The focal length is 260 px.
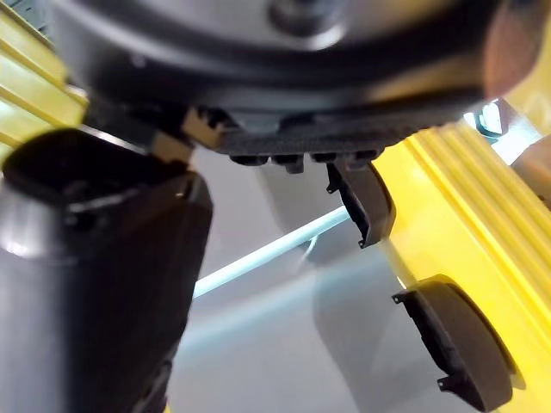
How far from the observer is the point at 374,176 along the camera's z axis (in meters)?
0.33

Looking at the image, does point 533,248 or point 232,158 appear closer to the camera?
point 232,158

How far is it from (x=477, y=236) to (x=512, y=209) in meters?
0.03

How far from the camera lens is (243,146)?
75 mm

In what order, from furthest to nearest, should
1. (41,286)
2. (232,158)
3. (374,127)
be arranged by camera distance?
(232,158) → (374,127) → (41,286)

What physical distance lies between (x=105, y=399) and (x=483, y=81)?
0.312 ft

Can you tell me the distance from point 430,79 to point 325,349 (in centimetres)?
66.9

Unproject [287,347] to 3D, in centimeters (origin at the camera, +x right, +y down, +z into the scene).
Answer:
(1.4, 31.8, 62.2)

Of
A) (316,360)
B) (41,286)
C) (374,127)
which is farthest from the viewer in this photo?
(316,360)

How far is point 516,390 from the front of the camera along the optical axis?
0.25 metres

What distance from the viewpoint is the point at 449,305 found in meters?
0.27

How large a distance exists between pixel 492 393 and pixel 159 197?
0.34 m

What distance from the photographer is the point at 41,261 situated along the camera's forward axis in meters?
0.04

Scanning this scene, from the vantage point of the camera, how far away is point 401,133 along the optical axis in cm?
6.5

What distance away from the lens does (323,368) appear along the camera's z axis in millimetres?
609

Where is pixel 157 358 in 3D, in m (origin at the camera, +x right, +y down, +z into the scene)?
(-0.030, 0.035, 0.064)

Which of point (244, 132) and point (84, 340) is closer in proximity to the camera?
point (84, 340)

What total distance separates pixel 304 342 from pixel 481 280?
486 mm

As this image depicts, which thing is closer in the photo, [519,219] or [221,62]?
[221,62]

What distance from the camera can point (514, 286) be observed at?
18.2 cm

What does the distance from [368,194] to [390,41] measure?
0.975 feet

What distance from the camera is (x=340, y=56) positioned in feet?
0.14

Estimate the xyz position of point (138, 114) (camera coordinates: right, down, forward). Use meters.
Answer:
(-0.028, -0.019, 0.051)
